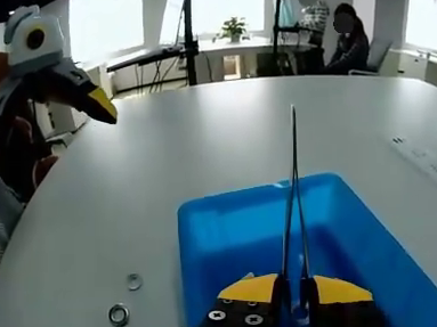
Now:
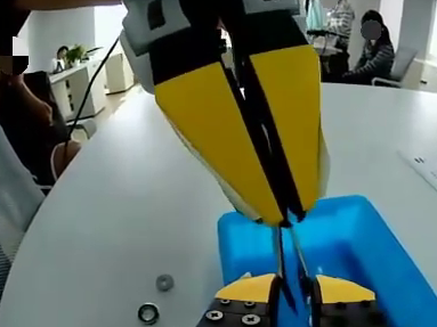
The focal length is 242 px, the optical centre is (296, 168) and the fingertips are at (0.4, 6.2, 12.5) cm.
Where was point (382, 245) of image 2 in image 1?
[362, 226]
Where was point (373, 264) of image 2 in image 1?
[353, 247]
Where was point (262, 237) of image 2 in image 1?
[229, 225]
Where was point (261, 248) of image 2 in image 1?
[229, 238]
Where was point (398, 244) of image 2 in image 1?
[379, 224]
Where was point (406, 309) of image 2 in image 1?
[396, 293]
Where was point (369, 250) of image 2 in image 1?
[347, 231]
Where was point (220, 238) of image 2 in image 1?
[180, 228]
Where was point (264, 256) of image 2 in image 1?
[233, 248]
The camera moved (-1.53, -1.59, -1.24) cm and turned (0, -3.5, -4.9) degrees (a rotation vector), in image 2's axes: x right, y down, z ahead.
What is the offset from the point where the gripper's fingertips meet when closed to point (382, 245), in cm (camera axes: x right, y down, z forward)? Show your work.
Match in image 1: (362, 226)
Lens distortion: too large to triangulate
Estimated depth ≈ 17.0 cm
Right of the camera ≈ 6.6 cm
Down from the camera ≈ 5.9 cm
From the fingertips = (right, down, depth) − fingertips = (6.6, 5.9, 17.0) − (0.4, 6.2, 12.5) = (6.2, -0.3, 4.5) cm
Would the fingertips close on that exact spot? no
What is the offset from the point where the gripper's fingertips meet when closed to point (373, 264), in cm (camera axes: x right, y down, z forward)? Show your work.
Match in image 1: (353, 247)
Lens distortion: too large to triangulate
Estimated depth ≈ 17.8 cm
Right of the camera ≈ 6.3 cm
Down from the camera ≈ 7.9 cm
From the fingertips = (right, down, depth) − fingertips = (6.3, 7.9, 17.8) − (0.4, 6.2, 12.5) = (5.9, 1.7, 5.3) cm
Would the fingertips close on that exact spot? no
